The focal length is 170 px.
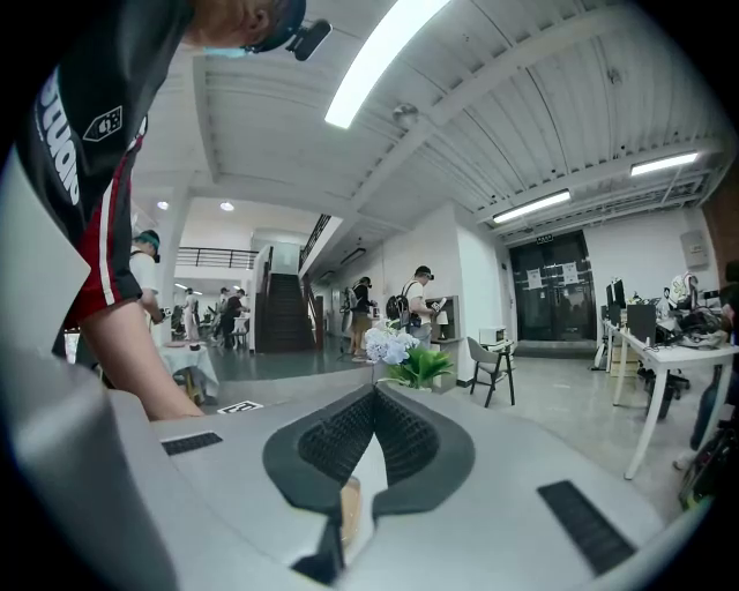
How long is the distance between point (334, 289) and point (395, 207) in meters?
4.004

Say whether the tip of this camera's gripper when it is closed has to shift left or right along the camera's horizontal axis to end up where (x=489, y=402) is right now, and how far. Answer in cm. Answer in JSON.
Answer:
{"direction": "right", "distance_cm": 129.4}

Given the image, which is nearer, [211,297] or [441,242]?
[441,242]

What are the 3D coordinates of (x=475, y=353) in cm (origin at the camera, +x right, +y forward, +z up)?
(121.9, 184.9, -64.6)

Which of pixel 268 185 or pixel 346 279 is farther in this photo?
pixel 346 279

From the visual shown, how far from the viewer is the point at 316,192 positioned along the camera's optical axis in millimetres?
2486

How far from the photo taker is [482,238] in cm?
309.9

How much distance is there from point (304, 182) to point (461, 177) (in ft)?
7.797

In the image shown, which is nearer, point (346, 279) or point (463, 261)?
point (463, 261)

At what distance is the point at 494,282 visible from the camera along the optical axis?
10.290ft

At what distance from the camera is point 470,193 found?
249.9 centimetres

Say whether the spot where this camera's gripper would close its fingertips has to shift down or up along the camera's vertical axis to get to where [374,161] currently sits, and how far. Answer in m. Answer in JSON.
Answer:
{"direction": "up", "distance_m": 1.883}

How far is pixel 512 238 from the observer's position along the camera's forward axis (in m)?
3.696

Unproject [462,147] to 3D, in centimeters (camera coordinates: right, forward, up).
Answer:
(113.1, 163.5, 189.5)

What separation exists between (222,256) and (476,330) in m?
8.840

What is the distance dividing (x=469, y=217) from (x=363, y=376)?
3520mm

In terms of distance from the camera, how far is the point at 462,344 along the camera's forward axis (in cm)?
237.4

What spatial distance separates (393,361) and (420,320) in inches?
69.06

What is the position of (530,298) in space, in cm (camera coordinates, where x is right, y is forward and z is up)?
(410.9, 363.1, 1.8)

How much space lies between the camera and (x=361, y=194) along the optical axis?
8.113 feet

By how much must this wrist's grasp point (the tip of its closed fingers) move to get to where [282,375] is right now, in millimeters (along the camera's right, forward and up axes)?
(-1358, 2291, -1121)

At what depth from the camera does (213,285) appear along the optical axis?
5.829m

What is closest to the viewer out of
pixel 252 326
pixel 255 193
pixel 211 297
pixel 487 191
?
pixel 255 193

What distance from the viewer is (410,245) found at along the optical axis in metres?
3.491

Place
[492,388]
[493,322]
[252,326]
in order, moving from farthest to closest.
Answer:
[252,326] > [493,322] > [492,388]

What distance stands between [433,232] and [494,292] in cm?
170.0

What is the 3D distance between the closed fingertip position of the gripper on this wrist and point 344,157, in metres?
2.626
